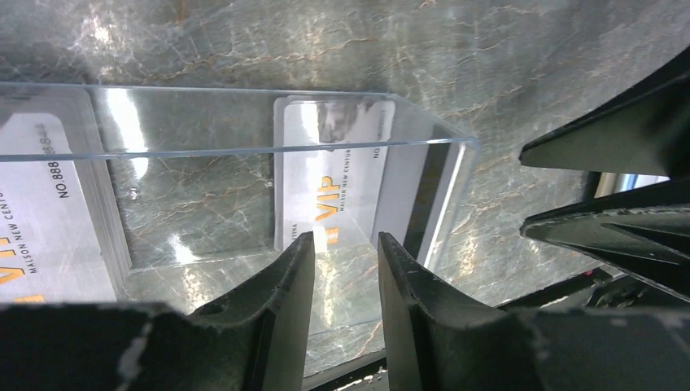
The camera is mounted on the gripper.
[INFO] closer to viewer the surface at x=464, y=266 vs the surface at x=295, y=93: The surface at x=295, y=93
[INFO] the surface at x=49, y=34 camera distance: 119 mm
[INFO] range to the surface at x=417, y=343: 63 mm
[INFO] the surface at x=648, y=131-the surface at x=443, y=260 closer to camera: The surface at x=648, y=131
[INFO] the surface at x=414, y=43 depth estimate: 171 mm
